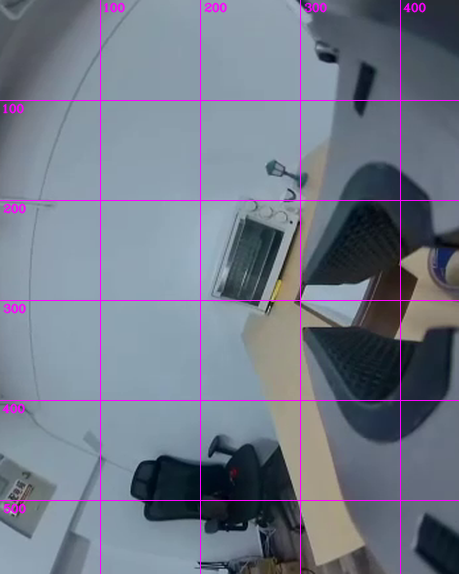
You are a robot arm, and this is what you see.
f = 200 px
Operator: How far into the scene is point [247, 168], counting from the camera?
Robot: 938 mm.
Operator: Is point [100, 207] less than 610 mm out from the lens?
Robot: No.
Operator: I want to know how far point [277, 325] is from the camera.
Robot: 724 mm.
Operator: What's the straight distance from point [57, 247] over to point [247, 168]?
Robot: 1127 mm.
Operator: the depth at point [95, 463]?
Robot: 998 mm.
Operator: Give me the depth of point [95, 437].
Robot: 1147 mm.
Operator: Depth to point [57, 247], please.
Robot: 891 mm.
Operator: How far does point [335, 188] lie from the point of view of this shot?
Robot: 75 mm.
